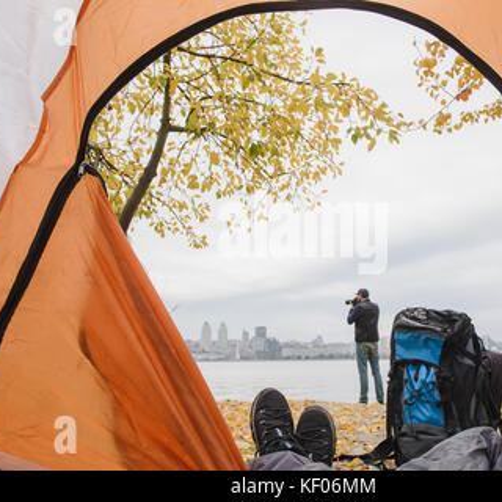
How far from the camera would you say the blue and black backpack is, in cm? Digits only.
Answer:
194
the depth at the shoe sole at [254, 407], in cm? Digits only.
Answer:
210
